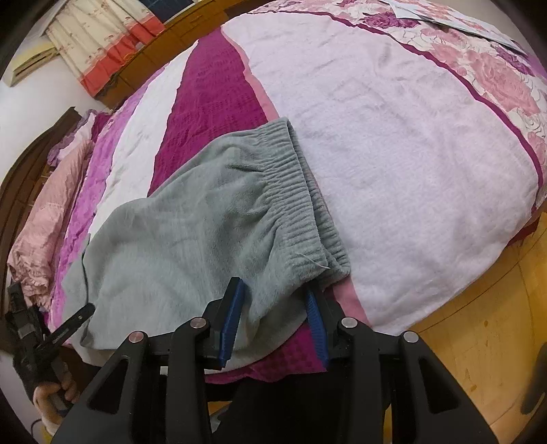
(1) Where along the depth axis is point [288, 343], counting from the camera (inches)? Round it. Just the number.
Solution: 5
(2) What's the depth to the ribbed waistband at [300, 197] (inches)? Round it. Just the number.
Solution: 5
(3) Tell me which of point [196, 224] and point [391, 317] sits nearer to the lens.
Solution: point [391, 317]
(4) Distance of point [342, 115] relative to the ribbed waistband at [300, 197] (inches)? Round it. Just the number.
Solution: 3
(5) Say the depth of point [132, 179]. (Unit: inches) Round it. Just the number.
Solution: 12
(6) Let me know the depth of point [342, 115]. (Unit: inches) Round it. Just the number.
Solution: 6
